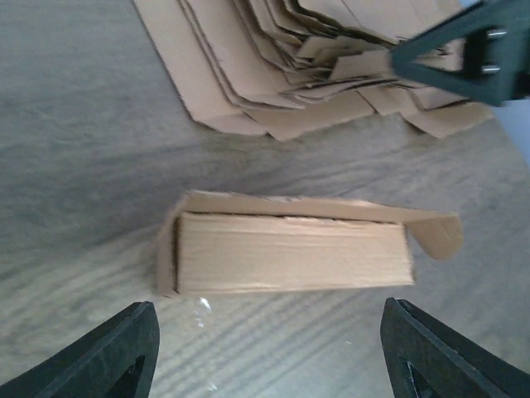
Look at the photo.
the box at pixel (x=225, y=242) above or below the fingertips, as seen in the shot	above
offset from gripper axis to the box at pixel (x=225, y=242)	left 1.0 inches, down 1.3 inches
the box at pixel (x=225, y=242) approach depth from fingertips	3.8 inches
